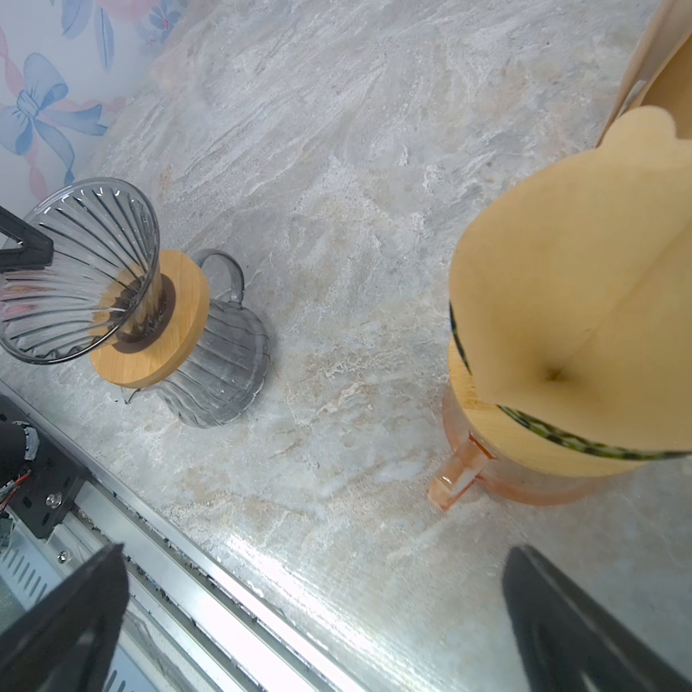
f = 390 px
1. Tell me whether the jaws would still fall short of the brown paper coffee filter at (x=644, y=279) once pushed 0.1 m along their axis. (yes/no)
no
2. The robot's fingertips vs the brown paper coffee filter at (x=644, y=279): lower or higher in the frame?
The robot's fingertips are lower in the frame.
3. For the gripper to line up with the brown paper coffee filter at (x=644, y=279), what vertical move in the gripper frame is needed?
You need 0.043 m up.
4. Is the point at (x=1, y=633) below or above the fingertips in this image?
The point at (x=1, y=633) appears below the fingertips in the image.
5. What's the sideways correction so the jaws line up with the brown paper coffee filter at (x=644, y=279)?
It's 0.123 m right.
